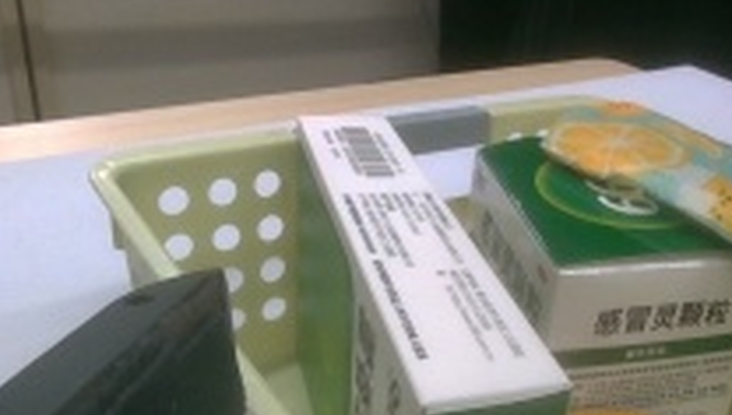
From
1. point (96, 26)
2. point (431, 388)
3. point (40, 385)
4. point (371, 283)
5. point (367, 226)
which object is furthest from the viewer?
point (96, 26)

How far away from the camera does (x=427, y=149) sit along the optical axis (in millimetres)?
288

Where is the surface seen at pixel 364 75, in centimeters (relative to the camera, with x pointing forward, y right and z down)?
(196.3, 0.5, -32.9)

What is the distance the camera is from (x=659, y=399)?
9.14 inches

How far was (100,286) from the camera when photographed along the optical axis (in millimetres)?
329

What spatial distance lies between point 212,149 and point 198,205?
0.018m

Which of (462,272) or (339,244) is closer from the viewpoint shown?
(462,272)

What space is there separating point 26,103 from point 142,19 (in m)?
0.263

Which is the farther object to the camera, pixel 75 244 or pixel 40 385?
pixel 75 244

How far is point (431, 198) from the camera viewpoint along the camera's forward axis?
19.7cm

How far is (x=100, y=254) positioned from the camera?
0.351m

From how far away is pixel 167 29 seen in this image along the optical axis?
1633 mm

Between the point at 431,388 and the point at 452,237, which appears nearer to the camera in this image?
the point at 431,388

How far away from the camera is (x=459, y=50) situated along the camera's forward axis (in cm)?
166.0

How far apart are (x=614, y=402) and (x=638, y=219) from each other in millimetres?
59

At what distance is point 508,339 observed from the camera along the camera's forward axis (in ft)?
0.469

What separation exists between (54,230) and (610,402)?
0.844 feet

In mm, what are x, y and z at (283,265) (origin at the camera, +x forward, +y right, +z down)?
(276, -27, 21)

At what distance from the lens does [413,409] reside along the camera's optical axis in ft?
0.431

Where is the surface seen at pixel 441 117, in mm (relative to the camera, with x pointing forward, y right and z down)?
(291, 30, -34)

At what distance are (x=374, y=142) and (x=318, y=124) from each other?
0.020 metres

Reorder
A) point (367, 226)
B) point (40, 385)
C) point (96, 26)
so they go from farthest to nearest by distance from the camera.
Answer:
1. point (96, 26)
2. point (367, 226)
3. point (40, 385)

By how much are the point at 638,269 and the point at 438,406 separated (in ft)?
0.341
